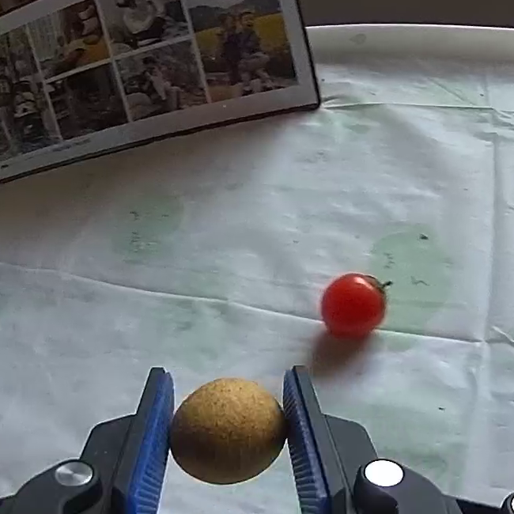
Q: If you stuck a marker halfway between the red cherry tomato at pixel (x=353, y=304) and the brown kiwi-like fruit at pixel (x=230, y=426), which side of the marker would the red cherry tomato at pixel (x=353, y=304) be on, right or left?
[A] right
[B] left
A: [A]
Q: To avoid crossing, the arm entering from the image's left edge should take which object, the brown kiwi-like fruit at pixel (x=230, y=426) or the red cherry tomato at pixel (x=353, y=304)?
[A] the brown kiwi-like fruit
[B] the red cherry tomato
A: [A]
Q: If the lens is focused on the brown kiwi-like fruit at pixel (x=230, y=426), should I tell the photographer to turn the focus nearer or farther to sharpen the red cherry tomato at pixel (x=353, y=304)?
[A] nearer
[B] farther
A: [B]
